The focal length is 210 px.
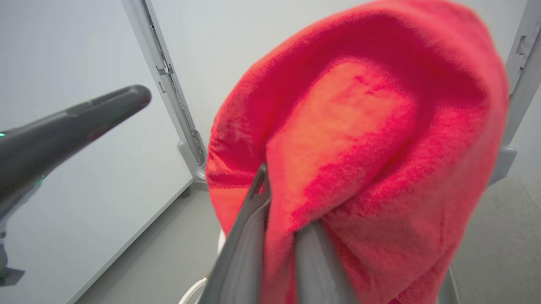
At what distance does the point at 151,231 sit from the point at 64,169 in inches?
15.60

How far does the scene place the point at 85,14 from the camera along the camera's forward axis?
465mm

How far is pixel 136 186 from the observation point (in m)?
0.639

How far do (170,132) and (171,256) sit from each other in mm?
416

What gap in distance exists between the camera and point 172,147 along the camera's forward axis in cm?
75.0

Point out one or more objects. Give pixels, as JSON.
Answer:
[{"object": "cloth", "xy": [359, 127]}]

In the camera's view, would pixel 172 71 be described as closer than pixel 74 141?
No

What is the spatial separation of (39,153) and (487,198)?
55.6cm

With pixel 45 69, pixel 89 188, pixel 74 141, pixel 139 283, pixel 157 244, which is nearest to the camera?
pixel 74 141

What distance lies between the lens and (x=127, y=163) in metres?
0.604

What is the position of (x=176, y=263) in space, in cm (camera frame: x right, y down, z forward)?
(-29.4, 35.1, 64.0)

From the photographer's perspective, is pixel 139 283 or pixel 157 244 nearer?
pixel 139 283

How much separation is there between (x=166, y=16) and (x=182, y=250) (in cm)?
76.0

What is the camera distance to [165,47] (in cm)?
70.6

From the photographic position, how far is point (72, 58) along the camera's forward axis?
46.0cm

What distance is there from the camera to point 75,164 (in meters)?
0.487

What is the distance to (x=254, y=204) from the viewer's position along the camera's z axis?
0.265 ft

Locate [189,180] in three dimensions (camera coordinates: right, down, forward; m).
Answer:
(-0.328, 0.120, 0.842)
